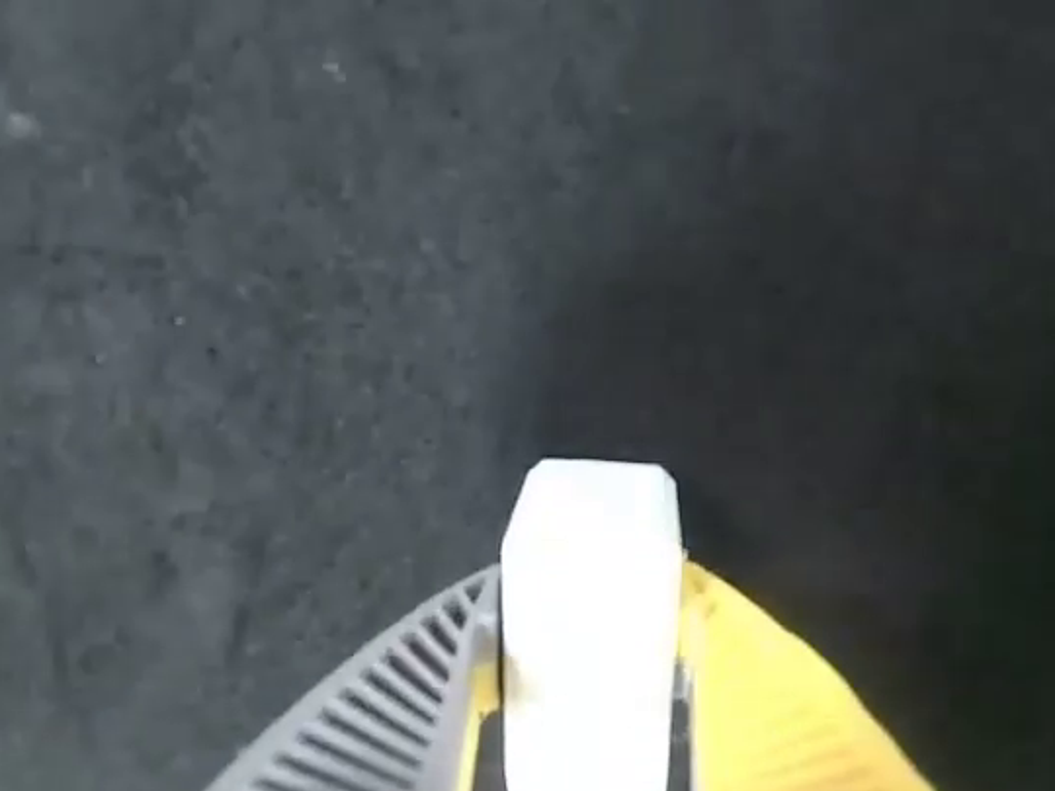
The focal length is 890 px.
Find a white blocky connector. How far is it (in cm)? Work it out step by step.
Location: (592, 541)
Endpoints: (504, 659), (673, 670)
Size in pixels = sqrt((673 - 504)**2 + (670 - 659)**2) = 169 px
Actual size ~ 2.2 cm
Distance from the camera = focal length * actual size / size in pixels = 890 * 2.2 / 169 = 11.6 cm
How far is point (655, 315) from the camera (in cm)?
12.1
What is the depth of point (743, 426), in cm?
12.7
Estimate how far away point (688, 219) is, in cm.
11.6
